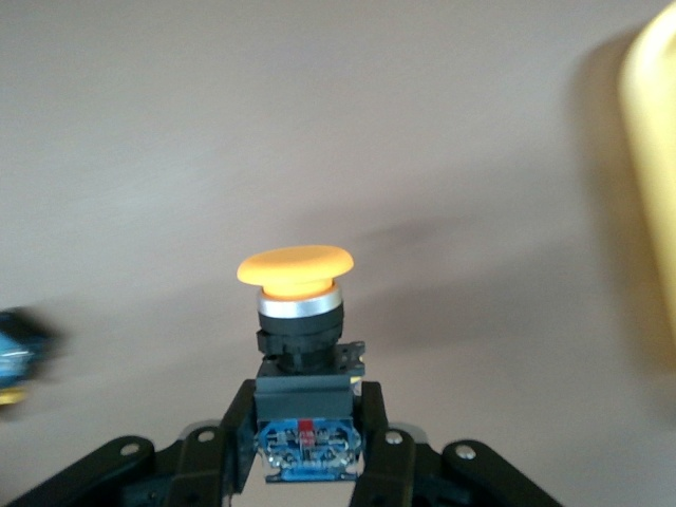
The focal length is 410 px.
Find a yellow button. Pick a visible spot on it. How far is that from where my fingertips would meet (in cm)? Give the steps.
Where the fingertips would meet: at (313, 404), depth ≈ 16.4 cm
Yellow button: at (294, 274), depth ≈ 12.6 cm
Ahead = object depth - fingertip depth = 12.6 - 16.4 = -3.8 cm
Right of the fingertips ≈ -0.3 cm
Down from the fingertips ≈ -5.4 cm
Straight-line distance = √(ahead² + right² + down²) = √((-3.8)² + (-0.3)² + (-5.4)²) = 6.6 cm
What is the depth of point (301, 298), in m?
0.13
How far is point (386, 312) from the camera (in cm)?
26.5
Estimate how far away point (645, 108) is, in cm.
22.0
